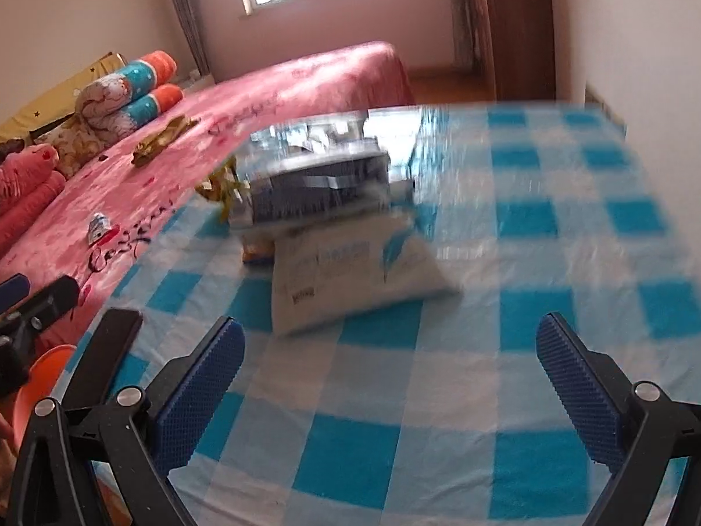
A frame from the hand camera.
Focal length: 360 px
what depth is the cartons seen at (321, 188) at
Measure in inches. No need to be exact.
12 in
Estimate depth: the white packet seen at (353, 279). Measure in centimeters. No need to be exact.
27 cm
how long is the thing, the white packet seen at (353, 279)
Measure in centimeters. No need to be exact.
13 cm
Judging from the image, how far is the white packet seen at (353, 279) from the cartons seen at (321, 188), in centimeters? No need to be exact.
8 cm
